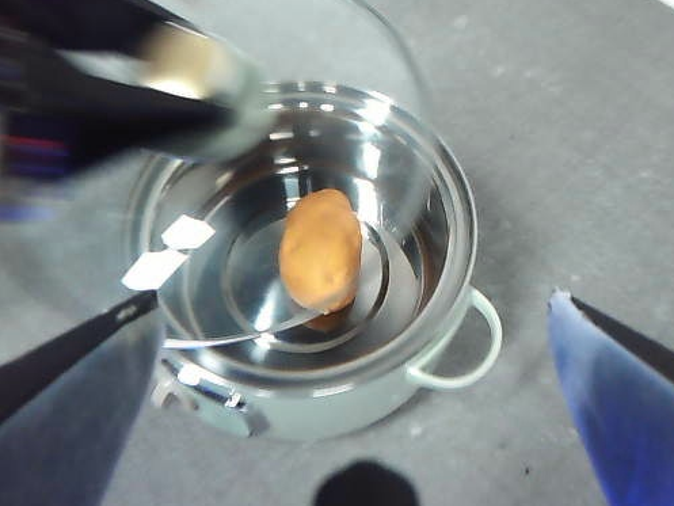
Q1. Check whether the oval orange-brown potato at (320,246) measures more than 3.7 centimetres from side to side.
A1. Yes

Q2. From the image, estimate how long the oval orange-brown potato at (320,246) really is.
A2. End to end, the oval orange-brown potato at (320,246) spans about 8.9 centimetres.

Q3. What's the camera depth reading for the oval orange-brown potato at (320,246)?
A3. The z-distance from the camera to the oval orange-brown potato at (320,246) is 43.1 centimetres.

